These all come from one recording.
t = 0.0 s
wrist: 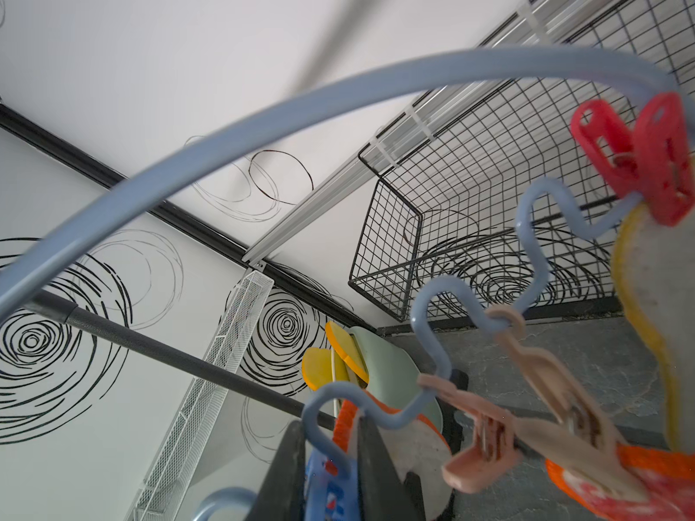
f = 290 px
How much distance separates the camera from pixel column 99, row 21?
Around 32.8cm.
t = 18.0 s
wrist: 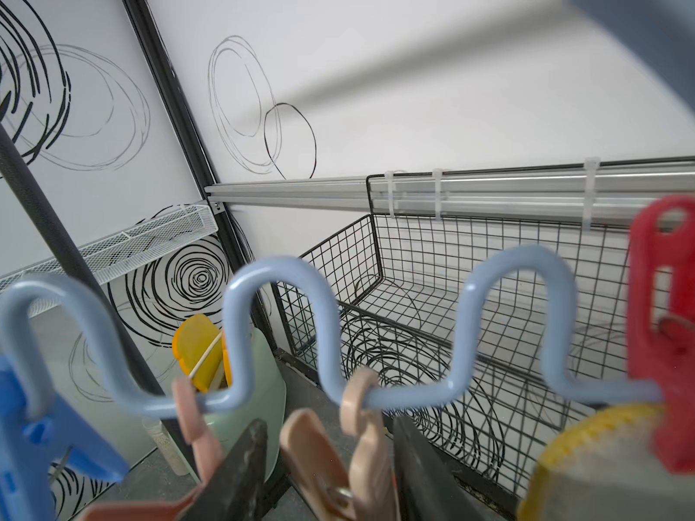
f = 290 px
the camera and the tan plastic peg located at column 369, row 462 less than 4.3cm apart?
No
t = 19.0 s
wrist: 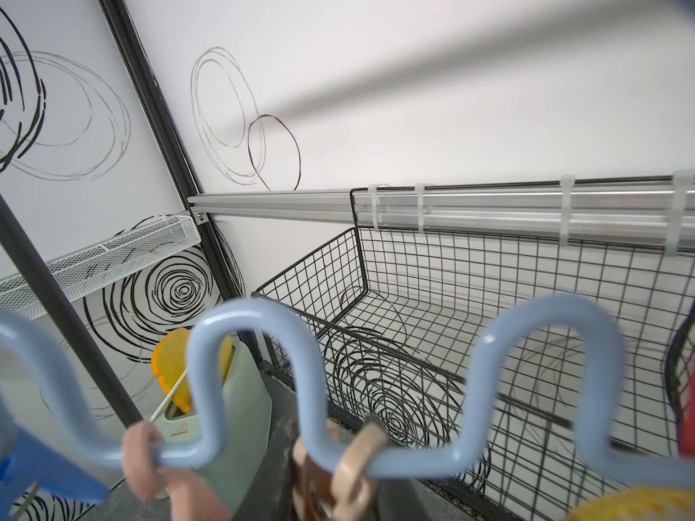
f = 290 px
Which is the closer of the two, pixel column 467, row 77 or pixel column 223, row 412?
Pixel column 223, row 412 is closer to the camera.
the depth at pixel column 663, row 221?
Depth: 18.7cm.
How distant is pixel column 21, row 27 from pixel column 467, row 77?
Looks like 67.0cm.
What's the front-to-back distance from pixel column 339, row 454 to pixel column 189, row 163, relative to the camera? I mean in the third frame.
53.9cm behind.
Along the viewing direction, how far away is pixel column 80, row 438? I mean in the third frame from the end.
48.8cm, roughly.
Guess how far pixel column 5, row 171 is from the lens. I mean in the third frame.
43.0cm from the camera.
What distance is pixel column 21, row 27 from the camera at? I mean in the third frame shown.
42.6cm from the camera.
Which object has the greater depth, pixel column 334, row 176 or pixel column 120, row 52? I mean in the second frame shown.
Probably pixel column 120, row 52.
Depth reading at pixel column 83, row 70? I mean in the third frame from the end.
Somewhere near 39.3cm.
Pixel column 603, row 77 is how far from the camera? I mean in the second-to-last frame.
It's roughly 20.4cm from the lens.
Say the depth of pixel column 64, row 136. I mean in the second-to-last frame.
It's roughly 47.4cm from the lens.
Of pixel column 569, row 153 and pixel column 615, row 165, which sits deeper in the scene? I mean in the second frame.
Probably pixel column 569, row 153.
